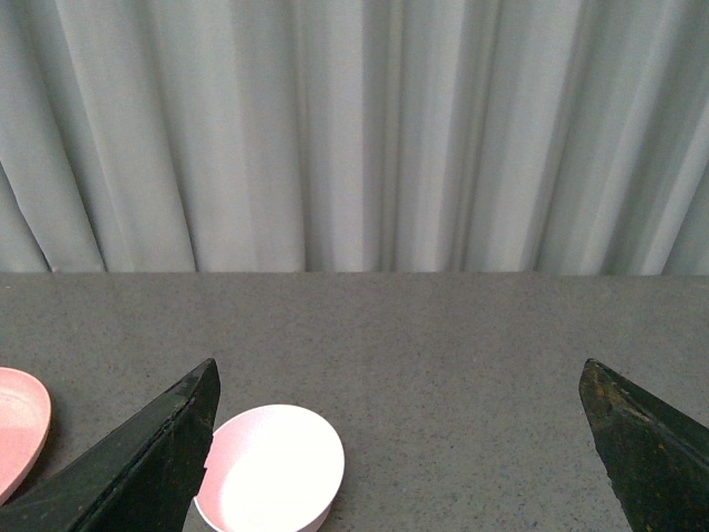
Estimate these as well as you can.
gripper advance to level with the bowl at [269, 466] (metres) = 0.184
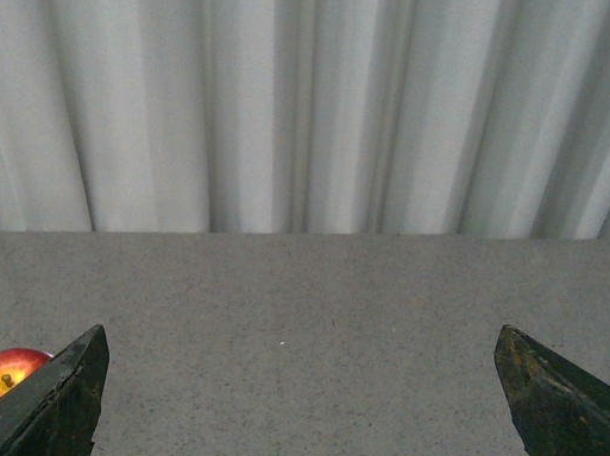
gripper advance to level with the apple at [1, 379] (metres) = 0.158
